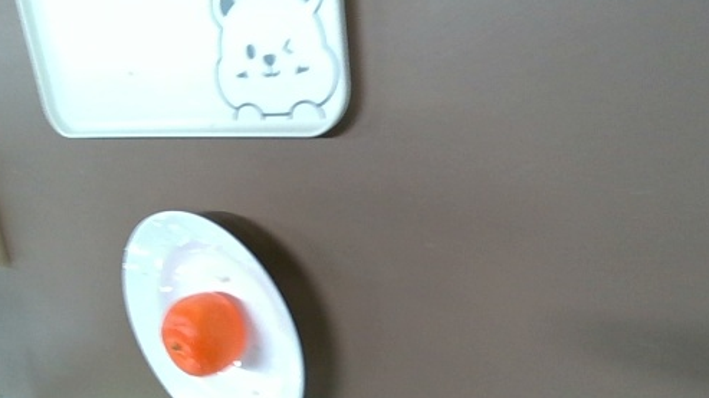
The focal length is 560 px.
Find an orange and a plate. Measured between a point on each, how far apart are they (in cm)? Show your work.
Orange: at (203, 331), depth ≈ 46.9 cm
Plate: at (180, 255), depth ≈ 51.2 cm
Offset in the image plane ≈ 7.1 cm
Depth offset = 51.2 - 46.9 = 4.3 cm
Total distance = sqrt(offset in the image plane^2 + depth offset^2) = sqrt(7.1^2 + 4.3^2) = 8.3 cm
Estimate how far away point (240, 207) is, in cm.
46.7
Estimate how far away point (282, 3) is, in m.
0.373
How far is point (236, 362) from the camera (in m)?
0.534
